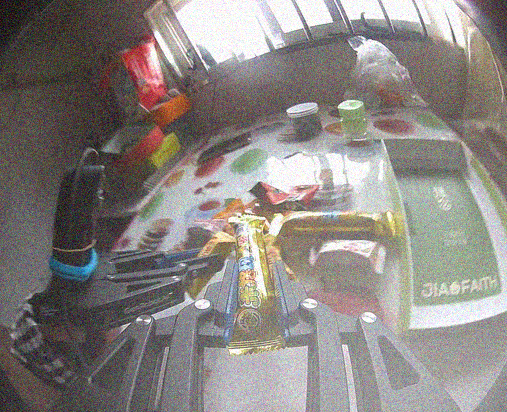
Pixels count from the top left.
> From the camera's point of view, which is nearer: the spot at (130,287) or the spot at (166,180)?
the spot at (130,287)
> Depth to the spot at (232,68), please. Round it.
57cm
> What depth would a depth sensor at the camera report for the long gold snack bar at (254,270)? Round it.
12cm
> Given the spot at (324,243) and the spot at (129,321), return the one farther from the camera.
the spot at (324,243)
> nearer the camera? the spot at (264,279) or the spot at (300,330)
the spot at (300,330)
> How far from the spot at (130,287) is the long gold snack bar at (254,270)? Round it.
8cm
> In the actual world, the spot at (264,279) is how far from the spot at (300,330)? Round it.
5cm
